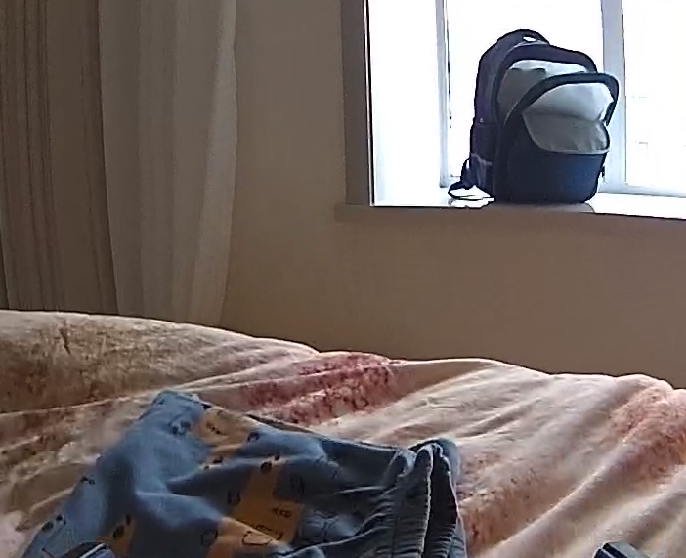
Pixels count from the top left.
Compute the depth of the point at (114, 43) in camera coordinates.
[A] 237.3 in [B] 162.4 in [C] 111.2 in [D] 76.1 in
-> D
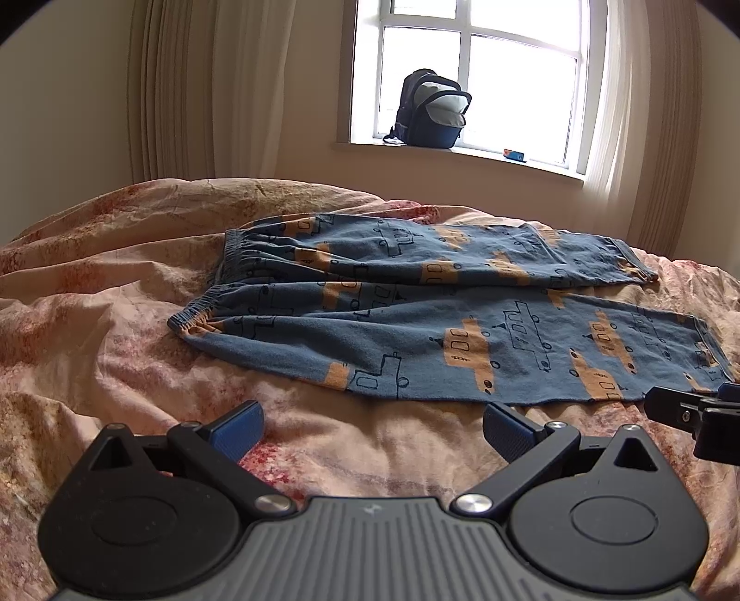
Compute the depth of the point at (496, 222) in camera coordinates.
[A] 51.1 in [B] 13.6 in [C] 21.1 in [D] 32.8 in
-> C
